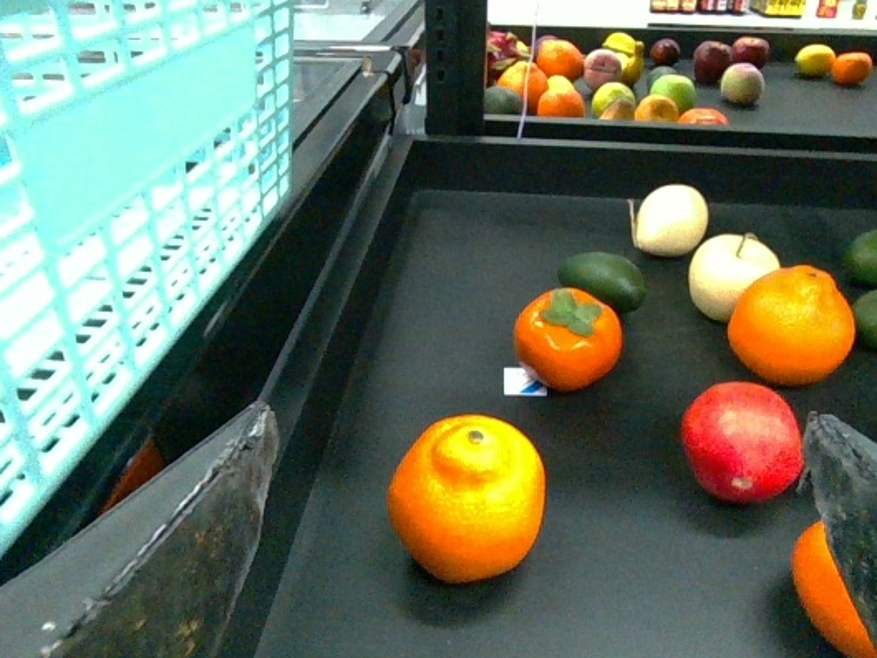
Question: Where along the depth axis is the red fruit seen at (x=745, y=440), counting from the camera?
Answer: 45.4 centimeters

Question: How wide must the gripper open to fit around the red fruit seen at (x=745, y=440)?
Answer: 8.1 centimeters

